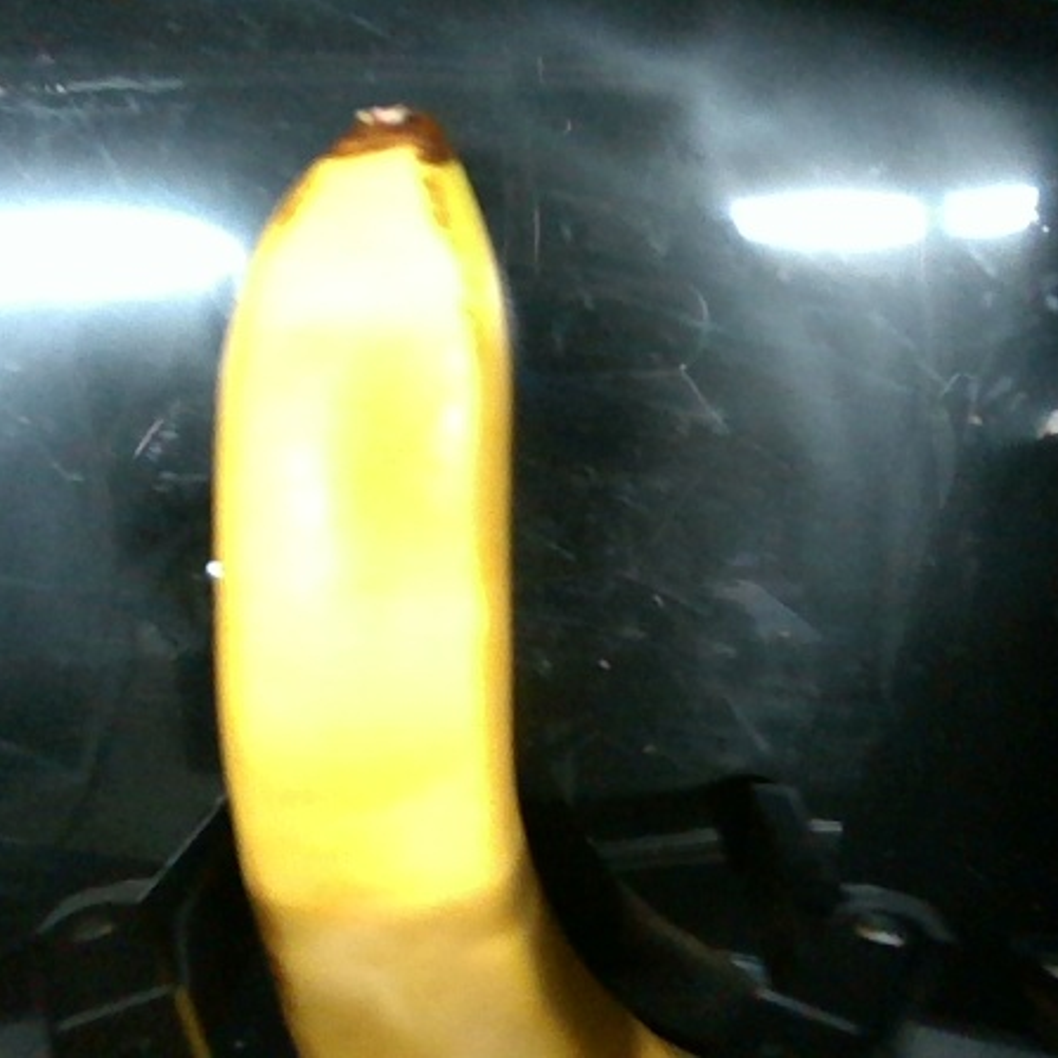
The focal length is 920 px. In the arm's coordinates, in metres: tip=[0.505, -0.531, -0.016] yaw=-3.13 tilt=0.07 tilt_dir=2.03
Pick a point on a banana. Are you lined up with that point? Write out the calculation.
Banana: at (415, 945)
Going straight down, the gripper lands at: (515, 847)
Offset right in the image ≈ -0.010 m
Offset up in the image ≈ 0.017 m (measured in the arm's xy plane; from this camera angle, the point appears below the landing spot)
Image right, in the arm's axes = (cos(yaw), sin(yaw)) = (cos(-3.13), sin(-3.13)) = (-1.000, -0.012)
Image up, in the arm's axes = (-sin(yaw), cos(yaw)) = (0.012, -1.000)
Move = offset right * image right + offset up * image up = -0.010 * (-1.000, -0.012) + 0.017 * (0.012, -1.000) = (0.010, -0.017) m
Target = tip + move = (0.505, -0.531) + (0.010, -0.017) = (0.515, -0.548) m
Distance to move = sqrt(0.010^2 + (-0.017)^2) = 0.01972 m
Lined up (within 0.02 m)? 0.01972 < 0.02, so yes
